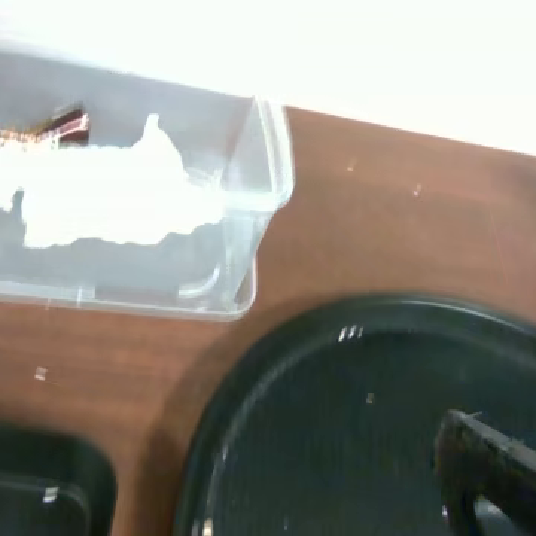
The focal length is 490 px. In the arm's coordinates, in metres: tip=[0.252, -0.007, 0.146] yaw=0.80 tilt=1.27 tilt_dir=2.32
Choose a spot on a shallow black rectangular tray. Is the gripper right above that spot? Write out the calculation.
Shallow black rectangular tray: pixel (26, 462)
Where the gripper would land: below the picture
Error right in the picture ~ -0.056 m
Error up in the picture ~ 0.054 m
Picture right, in the arm's axes = (cos(yaw), sin(yaw)) = (cos(0.80), sin(0.80)) = (0.697, 0.717)
Picture up, in the arm's axes = (-sin(yaw), cos(yaw)) = (-0.717, 0.697)
Move = error right * picture right + error up * picture up = -0.056 * (0.697, 0.717) + 0.054 * (-0.717, 0.697) = (-0.078, -0.003) m
Goal = tip + move = (0.252, -0.007) + (-0.078, -0.003) = (0.174, -0.010) m
Distance to move = sqrt((-0.078)**2 + (-0.003)**2) = 0.078 m
Lined up (within 0.02 m)? 0.078 >= 0.02, so no
